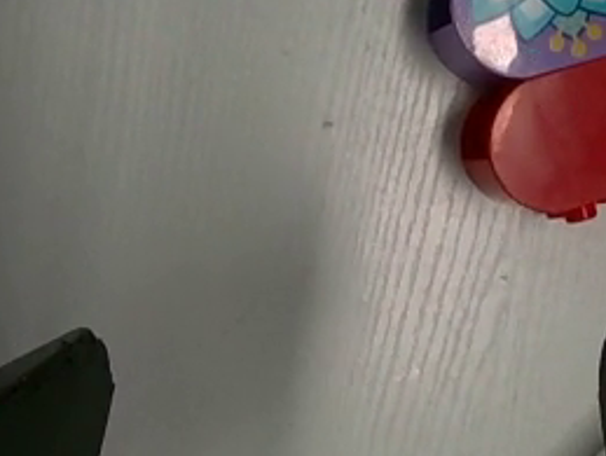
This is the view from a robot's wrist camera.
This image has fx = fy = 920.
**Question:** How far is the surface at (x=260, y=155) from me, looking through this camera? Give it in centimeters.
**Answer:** 27 cm

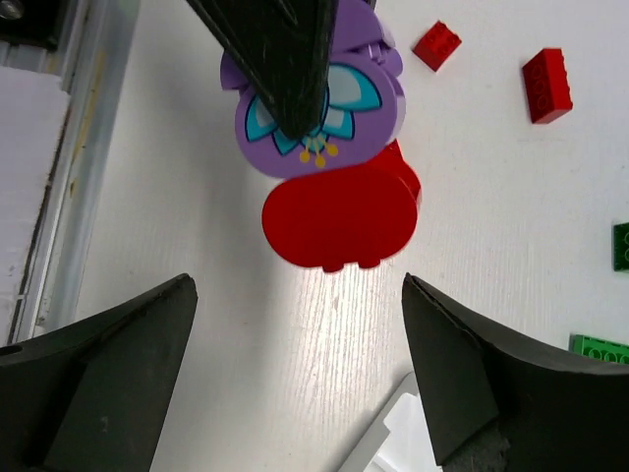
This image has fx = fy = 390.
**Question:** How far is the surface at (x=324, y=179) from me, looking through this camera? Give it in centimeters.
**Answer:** 15 cm

